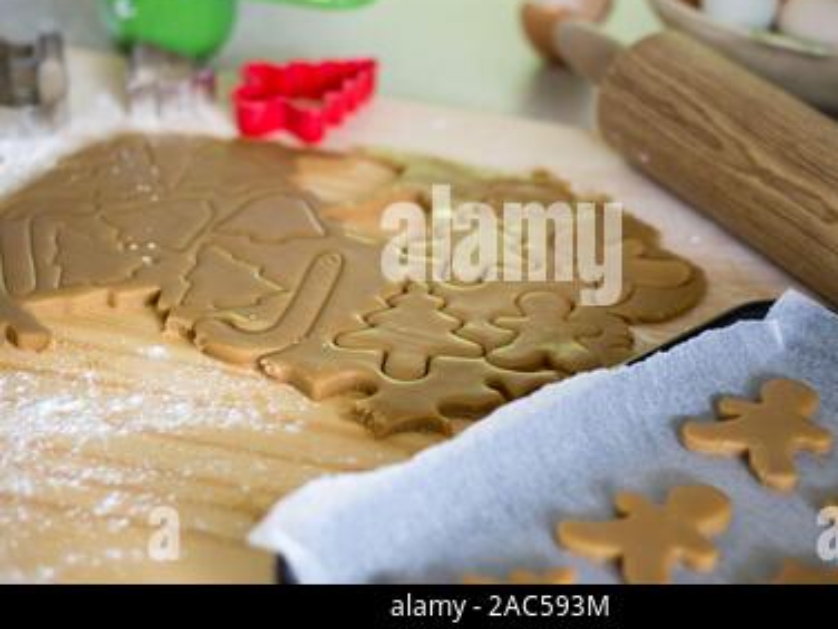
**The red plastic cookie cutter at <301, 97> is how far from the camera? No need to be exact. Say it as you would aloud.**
one hundred twenty-four centimetres

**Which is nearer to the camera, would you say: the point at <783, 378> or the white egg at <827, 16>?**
the point at <783, 378>

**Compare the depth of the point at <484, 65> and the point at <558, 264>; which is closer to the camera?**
the point at <558, 264>

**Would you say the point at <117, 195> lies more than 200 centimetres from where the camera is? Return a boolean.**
false

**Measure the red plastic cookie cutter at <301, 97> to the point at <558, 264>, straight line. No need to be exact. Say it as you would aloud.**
twenty-two centimetres

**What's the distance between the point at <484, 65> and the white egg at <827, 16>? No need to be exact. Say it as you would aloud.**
twenty-four centimetres

